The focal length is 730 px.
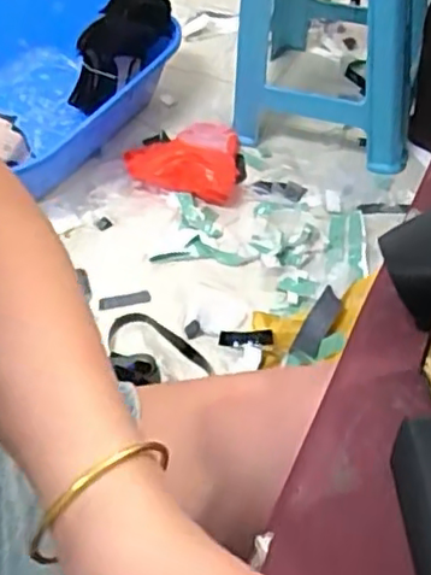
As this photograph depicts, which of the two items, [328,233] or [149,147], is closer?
[328,233]

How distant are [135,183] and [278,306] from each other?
411mm

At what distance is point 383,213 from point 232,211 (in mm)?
290

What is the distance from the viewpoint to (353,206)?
137.6 centimetres

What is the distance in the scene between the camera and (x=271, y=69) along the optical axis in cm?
170.7

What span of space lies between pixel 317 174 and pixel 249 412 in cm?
104.8

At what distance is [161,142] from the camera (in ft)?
4.932

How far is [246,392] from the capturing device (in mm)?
474

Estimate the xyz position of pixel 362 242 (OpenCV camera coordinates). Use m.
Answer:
(0.275, -0.084, 1.327)

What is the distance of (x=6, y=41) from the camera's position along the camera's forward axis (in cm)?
177.7

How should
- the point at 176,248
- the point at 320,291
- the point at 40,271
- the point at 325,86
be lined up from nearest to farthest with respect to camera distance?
the point at 40,271 → the point at 320,291 → the point at 176,248 → the point at 325,86

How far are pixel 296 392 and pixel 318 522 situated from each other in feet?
0.442

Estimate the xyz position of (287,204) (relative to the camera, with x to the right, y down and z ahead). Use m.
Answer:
(0.139, -0.162, 1.386)

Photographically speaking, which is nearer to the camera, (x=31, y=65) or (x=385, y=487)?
(x=385, y=487)

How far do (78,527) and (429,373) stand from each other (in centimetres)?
19.4

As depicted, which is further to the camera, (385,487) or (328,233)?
(328,233)

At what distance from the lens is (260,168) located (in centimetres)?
146.9

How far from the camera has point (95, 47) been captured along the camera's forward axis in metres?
1.505

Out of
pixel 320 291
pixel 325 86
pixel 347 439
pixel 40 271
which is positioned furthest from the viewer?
pixel 325 86

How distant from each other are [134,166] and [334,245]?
42.9cm

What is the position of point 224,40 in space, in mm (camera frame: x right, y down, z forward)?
(22, -611, 1751)

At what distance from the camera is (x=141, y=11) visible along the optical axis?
58.23 inches

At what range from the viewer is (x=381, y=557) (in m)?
0.321
